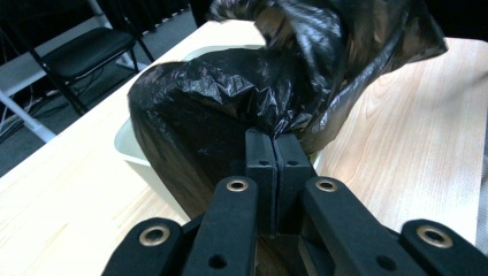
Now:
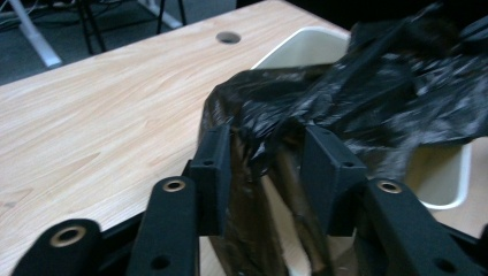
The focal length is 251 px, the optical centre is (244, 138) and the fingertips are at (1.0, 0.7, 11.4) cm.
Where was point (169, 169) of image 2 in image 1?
[129, 217]
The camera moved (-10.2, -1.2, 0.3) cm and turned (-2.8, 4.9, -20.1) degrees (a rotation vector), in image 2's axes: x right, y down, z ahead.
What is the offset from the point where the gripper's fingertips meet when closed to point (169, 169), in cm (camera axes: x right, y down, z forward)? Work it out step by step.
Same point in image 1: (129, 217)
Lens distortion: small
With the camera's turn undone = (129, 217) rotated by (2.8, -4.9, 20.1) degrees = (84, 158)
Shift in x = 84 − 169 = -85 px
Pixels from centre = 84 − 244 = -160 px
Depth = (focal length × move right − pixels from centre × move ahead) ÷ shift = (251 × (-10.2) − (-160) × 0.3) ÷ (-85) = (-2560.2 − (-48)) ÷ (-85) = -2512.2 ÷ (-85) = 29.6 cm
Right of the camera = (x − centre x) × depth ÷ focal length = (169 − 244) × 29.6 ÷ 251 = -8.8 cm
Down from the camera = (y − centre y) × depth ÷ focal length = (169 − 138) × 29.6 ÷ 251 = 3.7 cm
From the fingertips = (right, down, depth) − fingertips = (-8.8, 3.7, 29.6) − (1.0, 0.7, 11.4) = (-9.8, 3.0, 18.2) cm
If I closed now, would that point be between the fingertips? no
